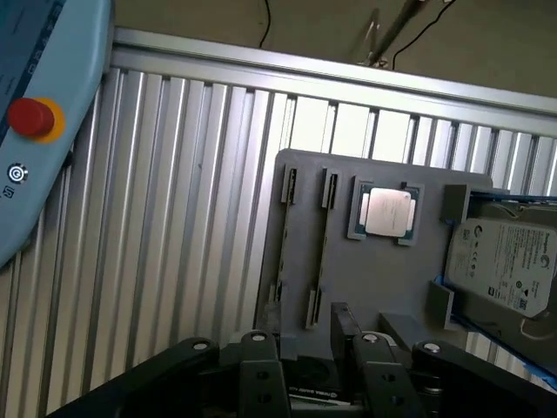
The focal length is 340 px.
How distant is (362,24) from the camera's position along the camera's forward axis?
1156 millimetres

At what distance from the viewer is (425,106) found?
12.88 inches

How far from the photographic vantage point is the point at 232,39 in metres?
1.164

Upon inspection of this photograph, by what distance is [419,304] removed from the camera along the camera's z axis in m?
0.329

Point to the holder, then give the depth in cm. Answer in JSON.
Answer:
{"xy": [383, 288], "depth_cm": 32.8}

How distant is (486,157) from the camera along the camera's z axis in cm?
33.5

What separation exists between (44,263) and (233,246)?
18.5cm

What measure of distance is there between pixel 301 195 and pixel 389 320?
5.49 inches

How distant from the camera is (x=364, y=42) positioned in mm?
1158

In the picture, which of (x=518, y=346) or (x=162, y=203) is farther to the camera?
(x=162, y=203)

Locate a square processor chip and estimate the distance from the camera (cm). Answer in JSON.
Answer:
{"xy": [385, 212], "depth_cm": 31.0}

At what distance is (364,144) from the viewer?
329 millimetres

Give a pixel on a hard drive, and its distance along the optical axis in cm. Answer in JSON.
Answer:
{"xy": [505, 256], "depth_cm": 24.5}

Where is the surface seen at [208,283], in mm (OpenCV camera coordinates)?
(-67, 68, 333)

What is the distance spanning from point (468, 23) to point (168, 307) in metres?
1.377

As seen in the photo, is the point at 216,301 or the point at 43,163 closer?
the point at 43,163

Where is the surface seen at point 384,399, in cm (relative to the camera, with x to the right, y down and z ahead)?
(2.3, 4.0, 7.3)

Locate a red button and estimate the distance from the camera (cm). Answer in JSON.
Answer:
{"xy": [34, 117], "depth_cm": 26.1}

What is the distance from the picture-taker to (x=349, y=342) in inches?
4.33

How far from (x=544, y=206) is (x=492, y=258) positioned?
0.181 feet
